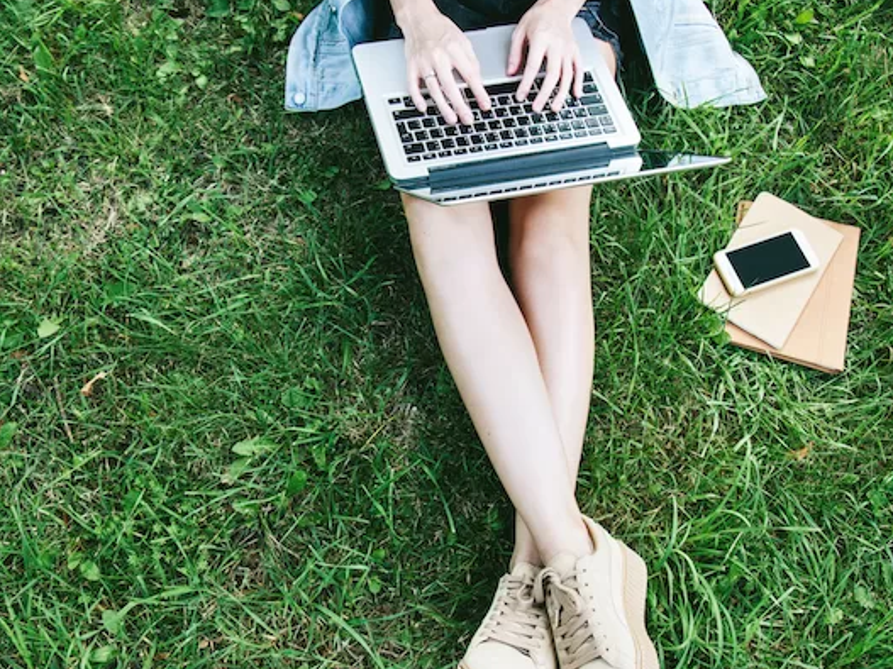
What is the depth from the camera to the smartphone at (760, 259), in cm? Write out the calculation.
Edges: (719, 278), (811, 247)
Real span parallel to the image plane ≈ 28.3 cm
Span in pixels = √((811 - 719)² + (278 - 247)²) = 97 px
Focal length ≈ 860 px
Depth = focal length · real span / span in pixels = 860 · 28.3 / 97 = 250.9 cm
